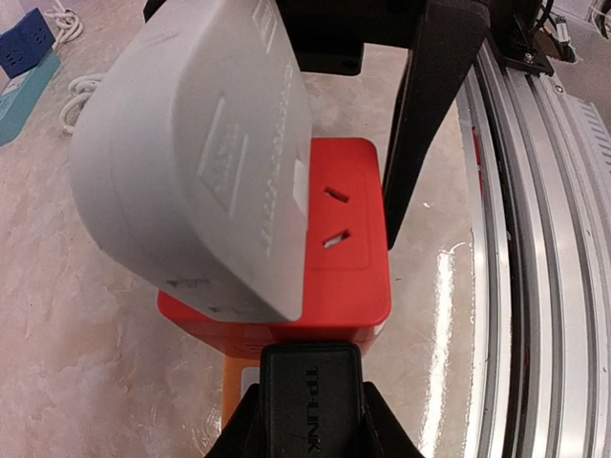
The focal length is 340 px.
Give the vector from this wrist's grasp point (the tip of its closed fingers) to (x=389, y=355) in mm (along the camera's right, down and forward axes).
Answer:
(40, 11, 60)

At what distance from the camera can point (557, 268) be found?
0.558 feet

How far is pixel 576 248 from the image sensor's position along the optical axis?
0.17 metres

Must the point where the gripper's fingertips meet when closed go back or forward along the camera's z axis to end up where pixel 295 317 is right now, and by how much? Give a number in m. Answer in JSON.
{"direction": "back", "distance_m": 0.023}

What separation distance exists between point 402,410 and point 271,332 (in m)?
0.10

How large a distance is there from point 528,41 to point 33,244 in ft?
1.58

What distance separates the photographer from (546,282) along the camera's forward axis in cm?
16.7

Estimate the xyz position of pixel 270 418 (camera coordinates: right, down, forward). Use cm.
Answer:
(-0.9, 4.6, 7.3)

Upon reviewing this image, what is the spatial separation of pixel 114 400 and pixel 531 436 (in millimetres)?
223

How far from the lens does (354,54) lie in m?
0.12

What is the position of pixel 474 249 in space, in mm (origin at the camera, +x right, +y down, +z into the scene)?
(98, 12, 181)

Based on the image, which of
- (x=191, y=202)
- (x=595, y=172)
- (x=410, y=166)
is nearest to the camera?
(x=191, y=202)

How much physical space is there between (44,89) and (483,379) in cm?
51.8

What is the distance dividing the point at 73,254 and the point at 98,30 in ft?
1.30

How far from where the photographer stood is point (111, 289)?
0.577ft

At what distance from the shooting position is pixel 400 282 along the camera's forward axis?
17.3 centimetres

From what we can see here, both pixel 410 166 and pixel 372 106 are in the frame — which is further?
pixel 372 106

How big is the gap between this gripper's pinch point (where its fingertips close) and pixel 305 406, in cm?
2.1

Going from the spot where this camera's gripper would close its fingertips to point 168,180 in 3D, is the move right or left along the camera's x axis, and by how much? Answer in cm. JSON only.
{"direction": "left", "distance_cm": 1.6}

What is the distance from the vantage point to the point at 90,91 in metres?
0.23

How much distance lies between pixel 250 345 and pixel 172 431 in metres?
0.09

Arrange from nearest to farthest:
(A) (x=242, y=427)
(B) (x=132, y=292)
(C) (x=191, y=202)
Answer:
(C) (x=191, y=202)
(A) (x=242, y=427)
(B) (x=132, y=292)

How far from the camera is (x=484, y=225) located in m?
0.20

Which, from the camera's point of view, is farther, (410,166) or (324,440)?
(410,166)

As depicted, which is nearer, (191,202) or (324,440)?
(191,202)

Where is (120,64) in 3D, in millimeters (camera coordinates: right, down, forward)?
(-26, -23, 39)

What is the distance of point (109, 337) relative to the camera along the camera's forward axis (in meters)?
0.16
